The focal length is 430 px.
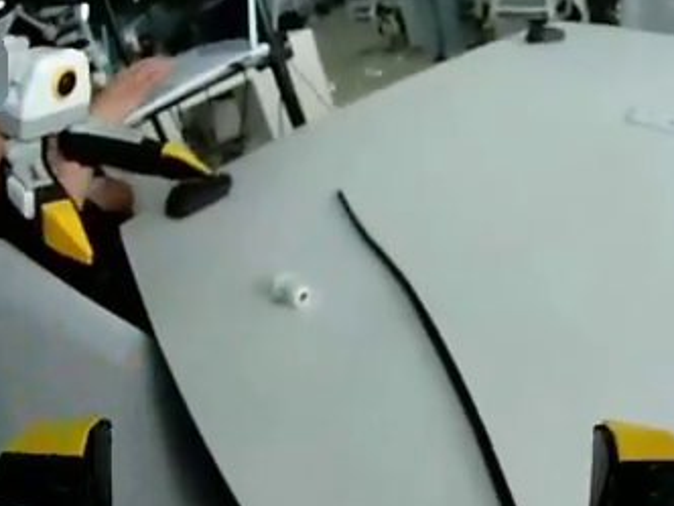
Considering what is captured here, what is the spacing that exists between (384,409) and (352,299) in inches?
4.16

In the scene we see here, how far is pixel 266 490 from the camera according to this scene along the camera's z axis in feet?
0.723

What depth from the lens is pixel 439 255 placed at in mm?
349

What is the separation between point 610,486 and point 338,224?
36.9 centimetres

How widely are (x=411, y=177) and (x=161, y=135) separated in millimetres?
1338

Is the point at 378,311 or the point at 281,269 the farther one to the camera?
the point at 281,269

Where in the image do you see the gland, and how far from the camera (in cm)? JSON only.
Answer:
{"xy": [291, 293], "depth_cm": 35.3}

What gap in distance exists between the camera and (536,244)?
32.3cm

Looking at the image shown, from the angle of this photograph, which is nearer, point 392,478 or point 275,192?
point 392,478

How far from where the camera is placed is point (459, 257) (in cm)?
33.9

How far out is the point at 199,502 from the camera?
0.231 meters

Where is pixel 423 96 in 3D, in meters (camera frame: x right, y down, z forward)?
(0.146, -0.261, 0.678)

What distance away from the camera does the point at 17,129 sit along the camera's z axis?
0.247m

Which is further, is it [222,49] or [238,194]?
[222,49]

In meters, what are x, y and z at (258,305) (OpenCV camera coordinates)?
(-0.066, 0.045, 0.358)

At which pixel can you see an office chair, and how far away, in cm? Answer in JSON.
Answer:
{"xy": [11, 387], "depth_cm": 20.8}

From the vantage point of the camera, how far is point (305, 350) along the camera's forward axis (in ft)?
1.001

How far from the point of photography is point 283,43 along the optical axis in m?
0.737
